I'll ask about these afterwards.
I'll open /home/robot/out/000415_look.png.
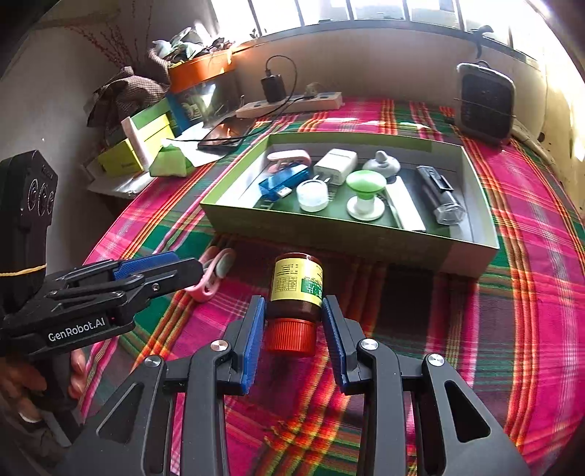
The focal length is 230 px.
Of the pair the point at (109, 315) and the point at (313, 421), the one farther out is the point at (313, 421).
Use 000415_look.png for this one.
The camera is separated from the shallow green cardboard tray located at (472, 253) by 11.2cm.
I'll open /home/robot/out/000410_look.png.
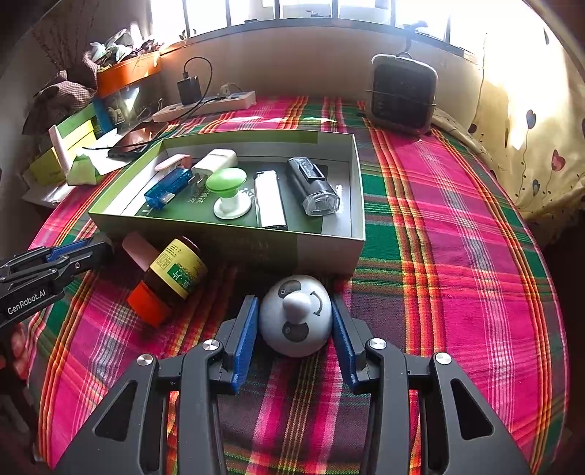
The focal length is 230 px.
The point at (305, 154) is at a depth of 23.4cm.
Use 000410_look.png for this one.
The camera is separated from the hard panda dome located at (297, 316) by 10.4cm.
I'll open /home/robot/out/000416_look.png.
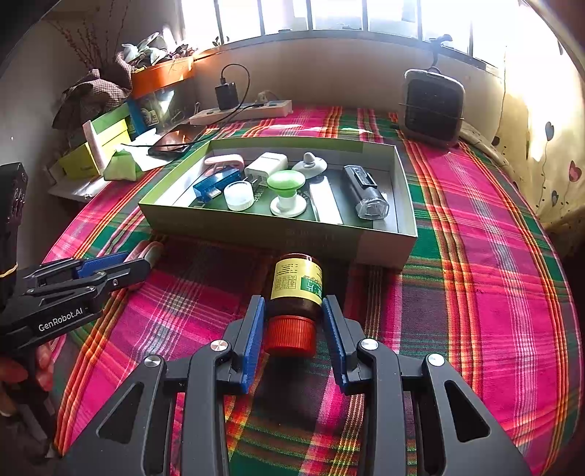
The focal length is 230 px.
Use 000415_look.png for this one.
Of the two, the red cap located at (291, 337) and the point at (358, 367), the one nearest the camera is the point at (358, 367).
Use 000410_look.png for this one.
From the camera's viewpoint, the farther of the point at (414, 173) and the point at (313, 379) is the point at (414, 173).
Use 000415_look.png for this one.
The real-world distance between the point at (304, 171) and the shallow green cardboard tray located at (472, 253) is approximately 17.9cm.
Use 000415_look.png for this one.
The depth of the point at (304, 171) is 23.2cm.
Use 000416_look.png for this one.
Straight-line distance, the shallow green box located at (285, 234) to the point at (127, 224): 21.4cm.
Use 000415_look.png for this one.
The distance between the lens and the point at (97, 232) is 84.2cm.
